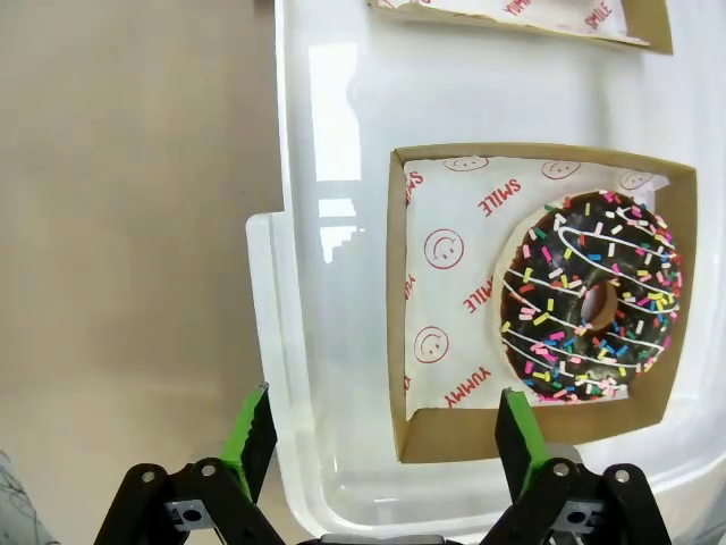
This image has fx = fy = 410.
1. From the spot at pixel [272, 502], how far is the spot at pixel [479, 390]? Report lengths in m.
0.137 m
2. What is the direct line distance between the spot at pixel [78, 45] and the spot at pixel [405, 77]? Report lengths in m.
0.178 m
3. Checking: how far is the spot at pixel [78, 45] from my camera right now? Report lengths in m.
0.159 m
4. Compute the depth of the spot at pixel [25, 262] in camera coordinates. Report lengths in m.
0.184 m
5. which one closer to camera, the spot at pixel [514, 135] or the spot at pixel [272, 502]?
the spot at pixel [514, 135]
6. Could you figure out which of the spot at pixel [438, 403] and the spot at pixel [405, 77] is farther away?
the spot at pixel [438, 403]
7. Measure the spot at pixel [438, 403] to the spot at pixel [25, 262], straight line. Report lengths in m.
0.246 m
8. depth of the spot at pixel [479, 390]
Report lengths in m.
0.190 m
